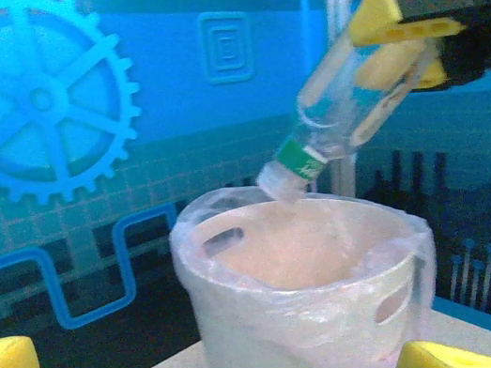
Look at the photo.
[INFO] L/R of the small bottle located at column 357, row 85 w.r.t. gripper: right
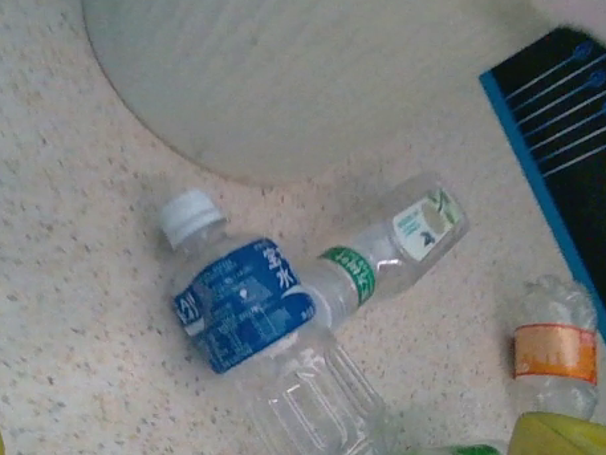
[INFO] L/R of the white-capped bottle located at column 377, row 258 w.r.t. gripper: right
